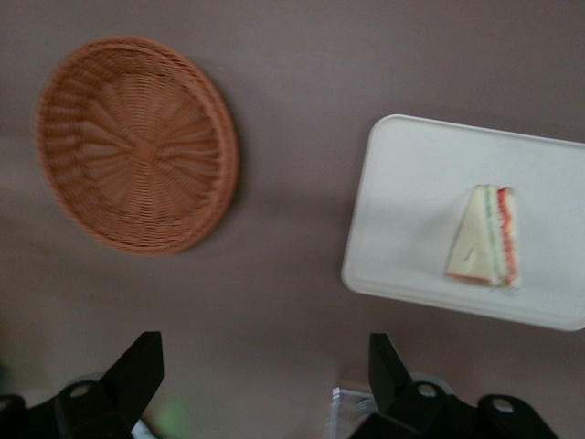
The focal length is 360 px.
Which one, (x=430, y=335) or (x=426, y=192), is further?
(x=430, y=335)

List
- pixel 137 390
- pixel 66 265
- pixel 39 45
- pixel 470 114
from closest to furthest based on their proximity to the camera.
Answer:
pixel 137 390, pixel 470 114, pixel 39 45, pixel 66 265

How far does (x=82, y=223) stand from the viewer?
20.46 inches

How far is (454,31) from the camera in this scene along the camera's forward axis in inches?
17.63

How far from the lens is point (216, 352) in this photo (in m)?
0.615

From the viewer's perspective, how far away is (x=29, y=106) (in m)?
0.536

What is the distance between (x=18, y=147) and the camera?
0.555 metres

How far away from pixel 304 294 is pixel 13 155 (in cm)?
51.3

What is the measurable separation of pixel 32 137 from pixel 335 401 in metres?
0.654

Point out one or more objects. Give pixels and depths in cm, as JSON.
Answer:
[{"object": "tray", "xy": [403, 200], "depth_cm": 51.0}]

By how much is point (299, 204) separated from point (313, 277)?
119mm

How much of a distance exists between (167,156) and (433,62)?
1.278ft

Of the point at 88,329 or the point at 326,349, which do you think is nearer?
the point at 326,349

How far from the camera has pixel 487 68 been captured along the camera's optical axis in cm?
45.4

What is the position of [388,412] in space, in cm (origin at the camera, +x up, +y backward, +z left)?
(-4.9, -9.3, -2.4)

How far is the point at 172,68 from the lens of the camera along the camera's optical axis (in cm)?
45.1

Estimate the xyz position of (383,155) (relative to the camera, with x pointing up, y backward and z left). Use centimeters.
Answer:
(9.7, -49.6, -12.4)

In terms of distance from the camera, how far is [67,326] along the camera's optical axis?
636 mm
